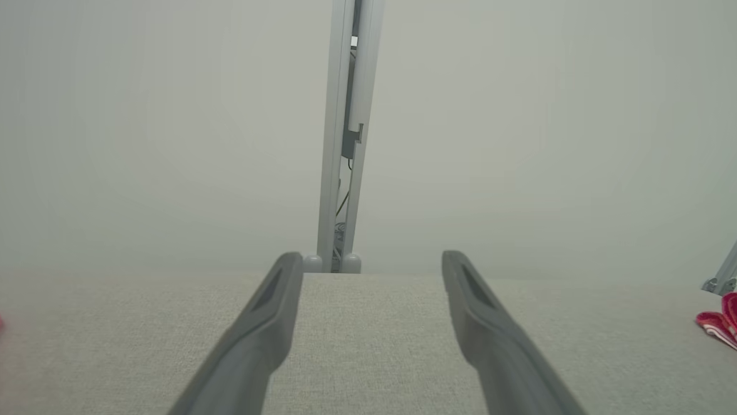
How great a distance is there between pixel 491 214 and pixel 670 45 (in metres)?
0.457

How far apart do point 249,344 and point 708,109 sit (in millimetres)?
989

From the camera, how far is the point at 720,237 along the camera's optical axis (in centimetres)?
80.2

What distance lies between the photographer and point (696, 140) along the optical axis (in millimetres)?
712

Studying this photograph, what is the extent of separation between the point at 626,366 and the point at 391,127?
48.7cm

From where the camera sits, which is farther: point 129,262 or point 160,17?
point 129,262

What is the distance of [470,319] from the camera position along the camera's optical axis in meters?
0.078

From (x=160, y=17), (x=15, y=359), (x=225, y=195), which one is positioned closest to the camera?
(x=15, y=359)

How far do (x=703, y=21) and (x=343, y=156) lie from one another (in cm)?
72.3

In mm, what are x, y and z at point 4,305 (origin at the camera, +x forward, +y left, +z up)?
(277, 303, -80)

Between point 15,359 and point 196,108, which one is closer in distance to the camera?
point 15,359

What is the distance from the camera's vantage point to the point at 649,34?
24.86 inches

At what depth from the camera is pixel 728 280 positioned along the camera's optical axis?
32.67 inches

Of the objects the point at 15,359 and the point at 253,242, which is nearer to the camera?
the point at 15,359

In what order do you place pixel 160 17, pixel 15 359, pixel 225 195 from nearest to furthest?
pixel 15 359, pixel 160 17, pixel 225 195

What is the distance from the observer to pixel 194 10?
528mm

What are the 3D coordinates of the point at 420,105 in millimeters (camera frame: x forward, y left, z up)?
(630, -94, 179)

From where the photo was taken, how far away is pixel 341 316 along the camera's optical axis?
0.316m

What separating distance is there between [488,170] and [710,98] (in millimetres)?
493

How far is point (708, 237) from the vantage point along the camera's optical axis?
0.798 metres

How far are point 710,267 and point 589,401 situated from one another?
0.915m

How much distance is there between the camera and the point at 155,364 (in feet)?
0.775

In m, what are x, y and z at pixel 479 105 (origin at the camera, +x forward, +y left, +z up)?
(0.641, -0.202, 0.184)
